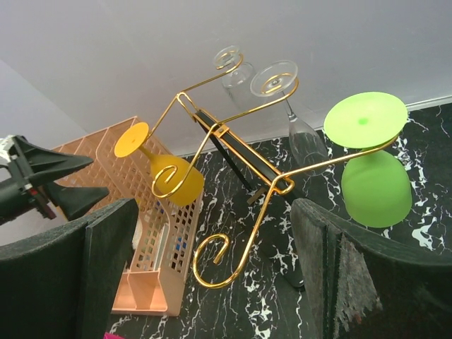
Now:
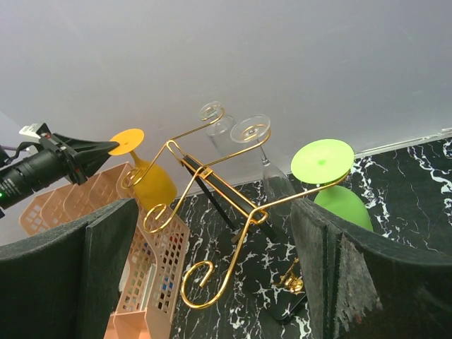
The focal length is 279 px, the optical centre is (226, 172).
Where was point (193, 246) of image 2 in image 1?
[207, 205]
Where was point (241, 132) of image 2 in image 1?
[262, 83]
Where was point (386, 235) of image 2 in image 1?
[420, 204]
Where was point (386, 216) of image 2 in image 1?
[423, 182]
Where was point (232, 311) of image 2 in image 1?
[246, 274]
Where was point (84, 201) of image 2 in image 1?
[93, 158]
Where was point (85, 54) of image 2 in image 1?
out of view
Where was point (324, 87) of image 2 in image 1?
[362, 28]
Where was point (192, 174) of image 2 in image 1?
[206, 131]
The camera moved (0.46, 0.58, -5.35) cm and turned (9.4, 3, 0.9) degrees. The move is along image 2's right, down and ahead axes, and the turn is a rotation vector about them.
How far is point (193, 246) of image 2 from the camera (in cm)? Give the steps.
Same point in image 1: (207, 205)
Lens distortion: small
With the camera's turn undone = (207, 205) rotated by (-9.4, -3, -0.9) degrees = (192, 253)
Parallax in y = 253 - 246 = 7 px, too small to triangulate
Depth: about 73.6 cm
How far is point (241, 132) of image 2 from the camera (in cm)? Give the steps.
Same point in image 1: (262, 83)
Lens distortion: small
With the camera's turn undone = (262, 83) rotated by (-9.4, -3, -0.9) degrees = (245, 131)
Parallax in x = 245 - 241 = 4 px, too small to triangulate
Depth: about 46.4 cm
